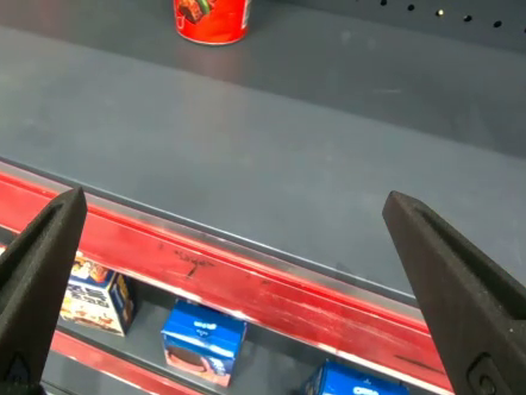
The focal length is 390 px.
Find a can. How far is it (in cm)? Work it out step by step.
Position in the image: (210, 19)
Edges: (176, 22), (246, 22)
Size in the image = 246 - 176 = 70 px
Physical size ~ 6.2 cm
Depth = focal length * physical size / size in the image = 390 * 6.2 / 70 = 34.5 cm
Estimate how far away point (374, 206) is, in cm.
26.0
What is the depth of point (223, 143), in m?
0.281
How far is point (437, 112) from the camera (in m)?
0.312
